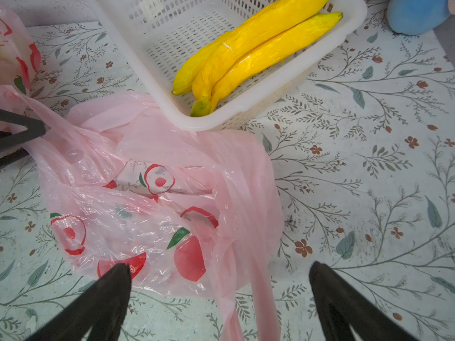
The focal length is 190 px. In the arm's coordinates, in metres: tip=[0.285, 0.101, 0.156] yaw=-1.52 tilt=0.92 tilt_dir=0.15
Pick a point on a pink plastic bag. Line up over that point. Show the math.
Pink plastic bag: at (162, 198)
Spot straight below the gripper: (237, 270)
Gap right in the image ≈ -0.104 m
Gap up in the image ≈ 0.083 m
Image right, in the arm's axes = (cos(yaw), sin(yaw)) = (cos(-1.52), sin(-1.52)) = (0.051, -0.999)
Image up, in the arm's axes = (-sin(yaw), cos(yaw)) = (0.999, 0.051)
Move = gap right × image right + gap up × image up = -0.104 × (0.051, -0.999) + 0.083 × (0.999, 0.051) = (0.078, 0.108) m
New position = tip + move = (0.285, 0.101) + (0.078, 0.108) = (0.363, 0.209) m
Length of the move = √(0.078² + 0.108²) = 0.133 m
Already lined up (within 0.02 m)? 0.133 ≥ 0.02, so no
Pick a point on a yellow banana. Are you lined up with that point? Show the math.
Yellow banana: at (194, 64)
Spot straight below the gripper: (237, 270)
Gap right in the image ≈ -0.060 m
Gap up in the image ≈ 0.275 m
Image right, in the arm's axes = (cos(yaw), sin(yaw)) = (cos(-1.52), sin(-1.52)) = (0.051, -0.999)
Image up, in the arm's axes = (-sin(yaw), cos(yaw)) = (0.999, 0.051)
Move = gap right × image right + gap up × image up = -0.060 × (0.051, -0.999) + 0.275 × (0.999, 0.051) = (0.272, 0.074) m
New position = tip + move = (0.285, 0.101) + (0.272, 0.074) = (0.557, 0.175) m
Length of the move = √(0.272² + 0.074²) = 0.282 m
Lined up (within 0.02 m)? 0.282 ≥ 0.02, so no
